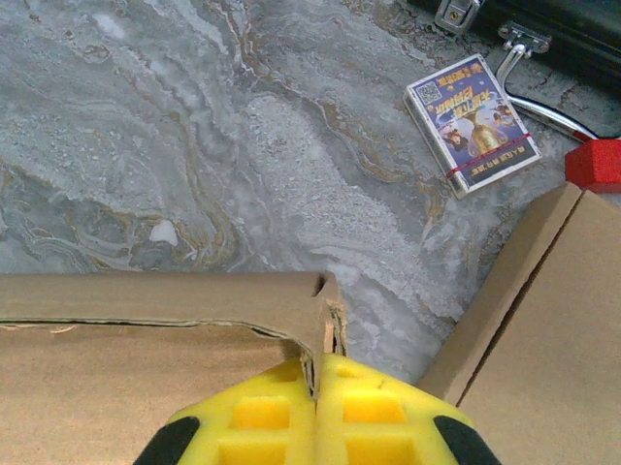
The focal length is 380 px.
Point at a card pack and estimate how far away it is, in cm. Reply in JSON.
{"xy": [473, 119], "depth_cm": 26.2}
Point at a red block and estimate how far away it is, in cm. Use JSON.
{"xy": [594, 163], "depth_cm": 24.4}
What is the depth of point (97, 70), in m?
0.300
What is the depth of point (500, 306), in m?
0.212
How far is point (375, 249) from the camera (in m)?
0.271
